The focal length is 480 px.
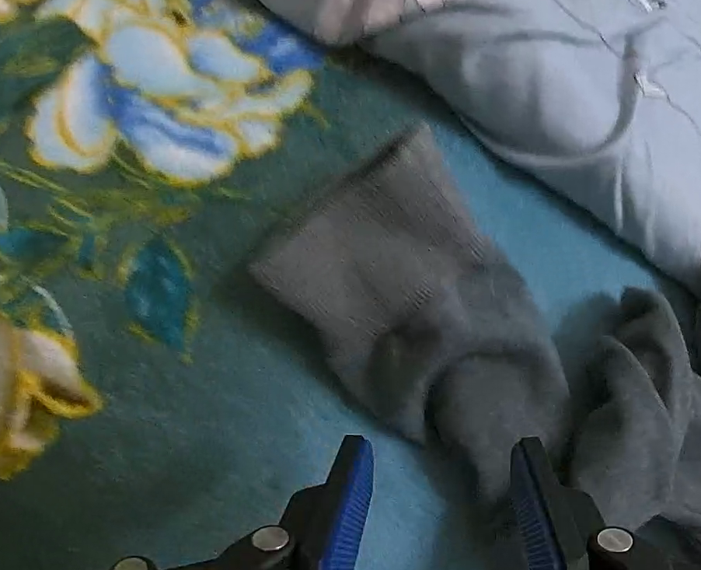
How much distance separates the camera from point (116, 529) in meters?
0.168

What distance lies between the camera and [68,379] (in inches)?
7.19

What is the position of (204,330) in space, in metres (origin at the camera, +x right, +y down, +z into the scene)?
(-0.065, 0.019, 0.204)

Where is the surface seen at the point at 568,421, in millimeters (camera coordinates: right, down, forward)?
(104, 66, 208)

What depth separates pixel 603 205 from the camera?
25.6 cm

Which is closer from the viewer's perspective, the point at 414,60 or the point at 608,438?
the point at 608,438

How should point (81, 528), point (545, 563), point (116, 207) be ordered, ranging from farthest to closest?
1. point (116, 207)
2. point (81, 528)
3. point (545, 563)

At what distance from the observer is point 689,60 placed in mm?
315

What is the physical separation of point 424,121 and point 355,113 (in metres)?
0.041

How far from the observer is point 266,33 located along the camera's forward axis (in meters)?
0.259

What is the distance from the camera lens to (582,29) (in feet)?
0.822

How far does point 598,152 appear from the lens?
0.784 ft

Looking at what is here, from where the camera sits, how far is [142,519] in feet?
0.566

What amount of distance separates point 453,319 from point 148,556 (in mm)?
168

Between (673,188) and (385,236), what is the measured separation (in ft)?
0.634

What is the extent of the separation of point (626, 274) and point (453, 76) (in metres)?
0.168

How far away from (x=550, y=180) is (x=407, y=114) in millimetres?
92

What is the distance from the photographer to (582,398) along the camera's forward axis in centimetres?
23.3

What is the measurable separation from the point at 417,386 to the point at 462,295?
0.044 meters

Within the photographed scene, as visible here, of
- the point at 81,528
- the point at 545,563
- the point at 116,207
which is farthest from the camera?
the point at 116,207

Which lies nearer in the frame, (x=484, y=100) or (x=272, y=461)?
(x=272, y=461)

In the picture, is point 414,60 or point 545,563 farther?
point 414,60

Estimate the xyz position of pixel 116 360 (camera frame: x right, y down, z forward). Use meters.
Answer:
(-0.104, 0.030, 0.191)
